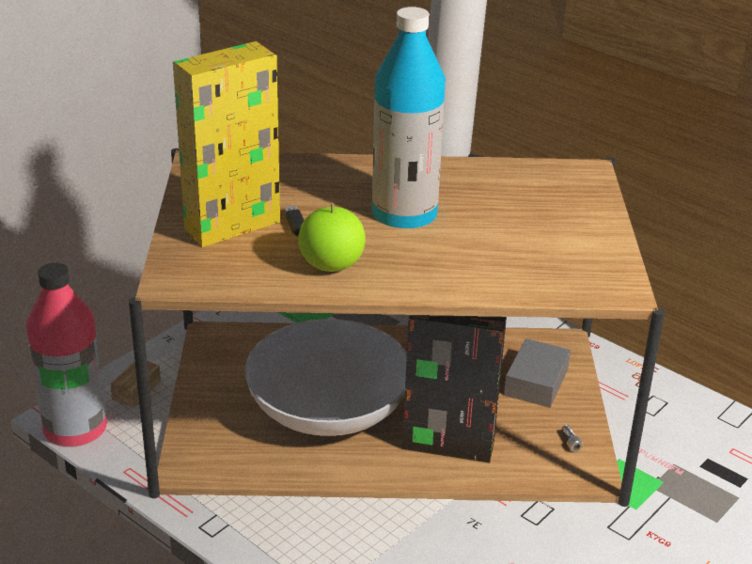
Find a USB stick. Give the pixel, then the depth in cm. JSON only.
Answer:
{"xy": [294, 219], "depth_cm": 128.5}

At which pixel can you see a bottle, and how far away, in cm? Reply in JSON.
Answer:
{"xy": [408, 127], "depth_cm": 123.1}

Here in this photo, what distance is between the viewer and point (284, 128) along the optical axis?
3977 millimetres

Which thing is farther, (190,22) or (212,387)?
(190,22)

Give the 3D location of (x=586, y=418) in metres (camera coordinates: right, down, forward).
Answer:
(0.234, 0.153, 1.419)

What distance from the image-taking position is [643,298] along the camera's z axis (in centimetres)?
120.2

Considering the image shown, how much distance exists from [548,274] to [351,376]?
32.3 centimetres

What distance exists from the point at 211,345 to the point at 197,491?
0.804ft

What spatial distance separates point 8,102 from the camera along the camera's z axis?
1635mm

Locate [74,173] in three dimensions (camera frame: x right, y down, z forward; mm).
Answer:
(-419, -151, 1768)

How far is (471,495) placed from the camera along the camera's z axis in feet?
4.322

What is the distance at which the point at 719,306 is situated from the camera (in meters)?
3.225

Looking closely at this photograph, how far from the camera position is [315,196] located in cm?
134.4

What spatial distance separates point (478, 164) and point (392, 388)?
0.880 feet

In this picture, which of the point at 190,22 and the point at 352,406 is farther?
the point at 190,22

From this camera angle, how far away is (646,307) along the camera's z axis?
1189mm

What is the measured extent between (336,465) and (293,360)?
0.165m

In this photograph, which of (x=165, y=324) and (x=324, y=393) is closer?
(x=324, y=393)

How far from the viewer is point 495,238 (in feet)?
4.214
